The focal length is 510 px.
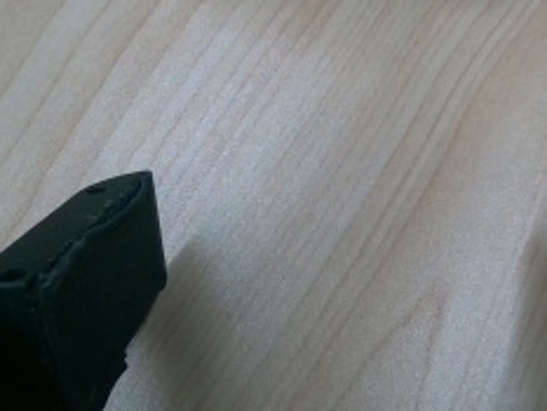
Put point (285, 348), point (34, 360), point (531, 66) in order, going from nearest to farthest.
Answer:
point (34, 360), point (285, 348), point (531, 66)

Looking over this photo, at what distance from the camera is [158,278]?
9.4 centimetres

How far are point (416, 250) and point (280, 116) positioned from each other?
0.143ft

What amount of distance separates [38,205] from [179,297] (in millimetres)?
38

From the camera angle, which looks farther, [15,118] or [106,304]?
[15,118]

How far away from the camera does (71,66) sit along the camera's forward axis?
130 millimetres

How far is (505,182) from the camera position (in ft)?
0.35

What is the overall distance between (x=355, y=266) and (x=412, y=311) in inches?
0.55

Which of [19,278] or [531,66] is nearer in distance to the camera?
[19,278]

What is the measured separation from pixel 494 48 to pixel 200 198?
80mm

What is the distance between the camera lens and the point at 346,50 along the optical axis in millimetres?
125

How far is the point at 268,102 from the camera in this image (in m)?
0.12

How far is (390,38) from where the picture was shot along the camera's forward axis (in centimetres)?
12.5

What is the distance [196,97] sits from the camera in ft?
0.40

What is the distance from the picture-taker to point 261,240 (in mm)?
106

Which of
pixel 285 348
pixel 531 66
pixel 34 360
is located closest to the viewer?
pixel 34 360

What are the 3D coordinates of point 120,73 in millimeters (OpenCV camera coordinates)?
(-36, -31, 128)

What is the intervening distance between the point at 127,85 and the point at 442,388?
97 mm

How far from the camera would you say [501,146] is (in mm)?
109

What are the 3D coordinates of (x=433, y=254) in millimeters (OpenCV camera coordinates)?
(32, 10, 100)

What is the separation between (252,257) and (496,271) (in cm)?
4.9

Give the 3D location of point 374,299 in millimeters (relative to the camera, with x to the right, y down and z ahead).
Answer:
(20, 18, 98)
